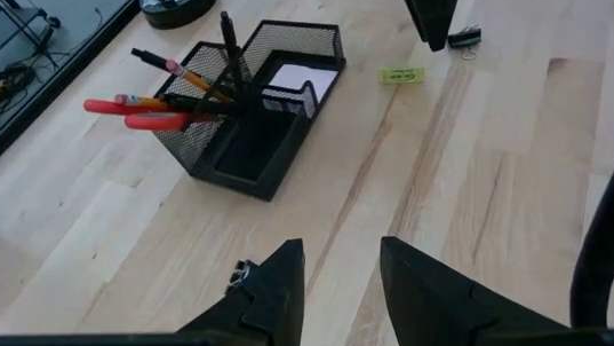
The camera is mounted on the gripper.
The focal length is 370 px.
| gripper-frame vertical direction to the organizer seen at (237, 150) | Down. |
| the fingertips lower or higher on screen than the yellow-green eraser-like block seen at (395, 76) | Lower. |
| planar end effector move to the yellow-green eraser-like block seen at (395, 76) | 9.1 centimeters right, 2.8 centimeters up. |
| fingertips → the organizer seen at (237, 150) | 31.0 centimeters. |
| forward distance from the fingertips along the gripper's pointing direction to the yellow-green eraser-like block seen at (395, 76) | 34.0 centimeters. |
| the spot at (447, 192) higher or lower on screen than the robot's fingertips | Higher. |
